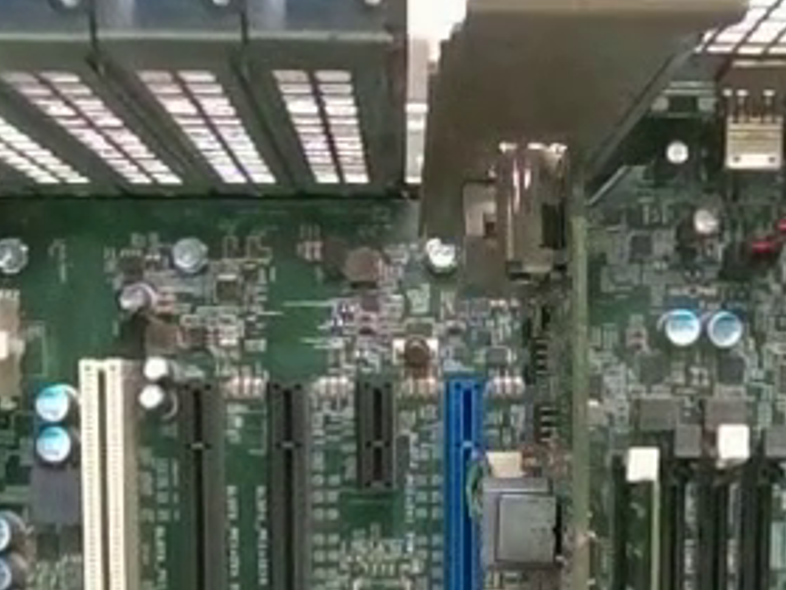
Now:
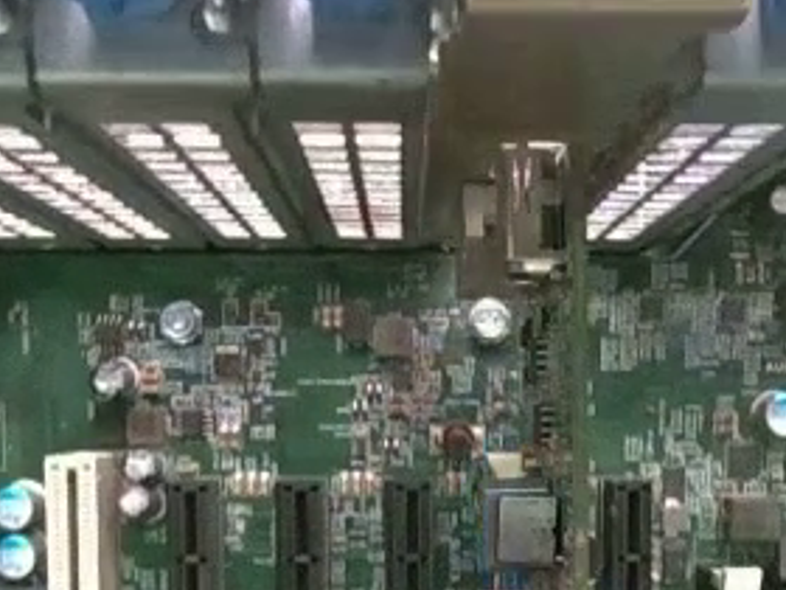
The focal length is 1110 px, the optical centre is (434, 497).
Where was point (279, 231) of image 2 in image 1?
[269, 177]
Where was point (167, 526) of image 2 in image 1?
[177, 422]
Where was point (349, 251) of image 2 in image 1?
[327, 197]
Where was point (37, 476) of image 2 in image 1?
[72, 379]
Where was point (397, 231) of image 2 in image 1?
[364, 178]
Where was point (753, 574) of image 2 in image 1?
[652, 453]
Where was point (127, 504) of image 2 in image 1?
[146, 399]
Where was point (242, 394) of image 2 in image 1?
[239, 314]
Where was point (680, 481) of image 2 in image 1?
[599, 386]
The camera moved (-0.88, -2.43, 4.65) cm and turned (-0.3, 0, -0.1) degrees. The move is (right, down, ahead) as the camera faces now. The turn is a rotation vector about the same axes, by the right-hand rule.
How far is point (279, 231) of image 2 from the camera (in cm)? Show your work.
Same point in image 1: (269, 177)
Lens distortion: small
With the camera's turn undone = (269, 177) rotated by (0.3, 0, 0.1) degrees = (269, 170)
Parallax in y = 170 − 231 = -61 px
Pixels from centre = 170 − 497 = -327 px
Depth = (focal length × move down − pixels from centre × move ahead) / parallax = (1110 × (-2.43) − (-327) × 4.65) / (-61) = (-2697.3 − (-1520.55)) / (-61) = -1176.75 / (-61) = 19.3 cm
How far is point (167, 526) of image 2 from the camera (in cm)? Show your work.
Same point in image 1: (177, 422)
Lens distortion: small
With the camera's turn undone = (177, 422) rotated by (0.3, 0, 0.1) degrees = (177, 416)
Parallax in y = 416 − 526 = -110 px
Pixels from centre = 416 − 497 = -81 px
Depth = (focal length × move down − pixels from centre × move ahead) / parallax = (1110 × (-2.43) − (-81) × 4.65) / (-110) = (-2697.3 − (-376.65)) / (-110) = -2320.65 / (-110) = 21.1 cm
